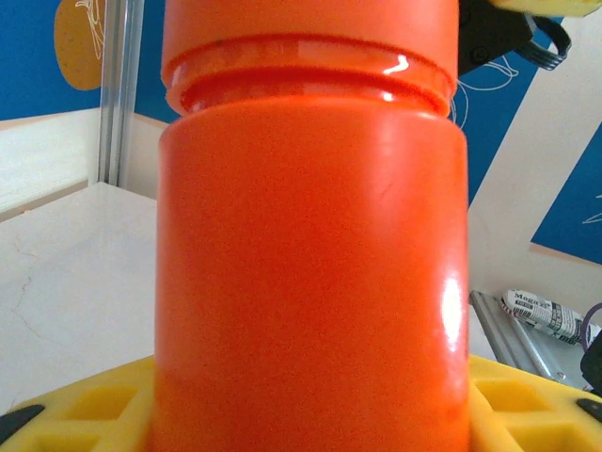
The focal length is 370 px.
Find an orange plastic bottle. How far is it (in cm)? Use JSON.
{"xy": [312, 261], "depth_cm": 4.9}
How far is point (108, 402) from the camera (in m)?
0.067
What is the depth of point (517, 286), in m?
0.676
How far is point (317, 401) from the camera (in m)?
0.049
